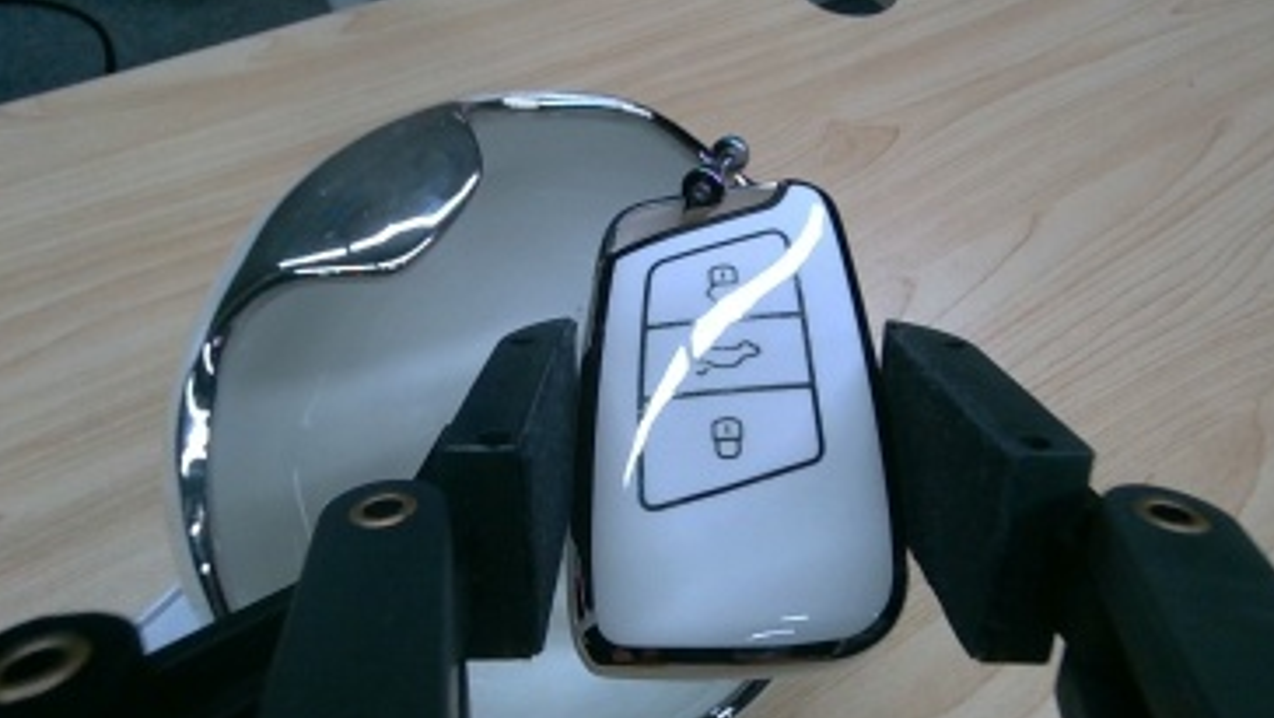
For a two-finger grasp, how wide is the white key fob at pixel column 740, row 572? 3.7 cm
